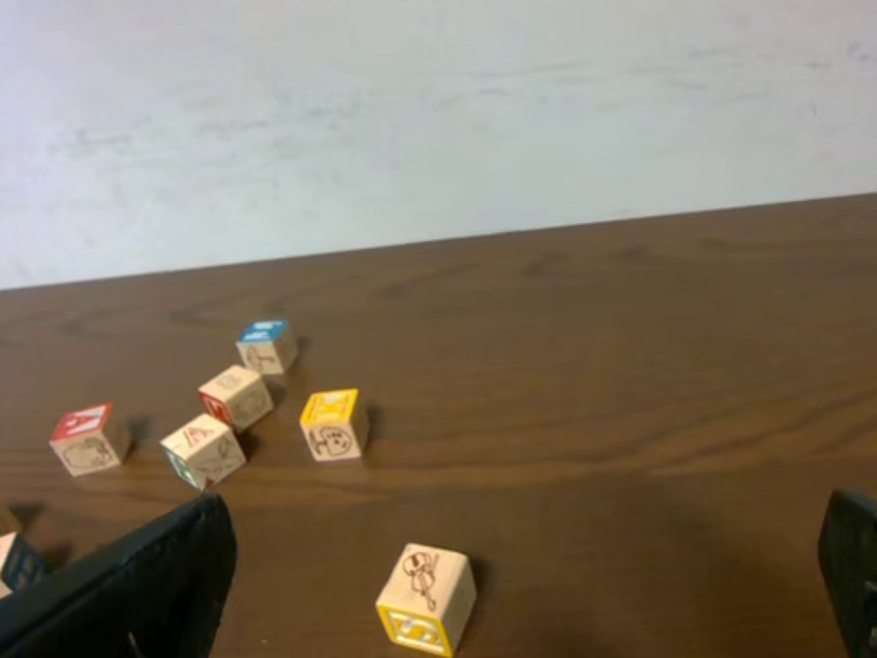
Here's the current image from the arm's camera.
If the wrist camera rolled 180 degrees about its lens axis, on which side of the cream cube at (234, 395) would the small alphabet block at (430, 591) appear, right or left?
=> Left.
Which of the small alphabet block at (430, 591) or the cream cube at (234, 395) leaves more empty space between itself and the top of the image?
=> The small alphabet block.
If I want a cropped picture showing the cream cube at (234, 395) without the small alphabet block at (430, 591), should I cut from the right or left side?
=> Right.
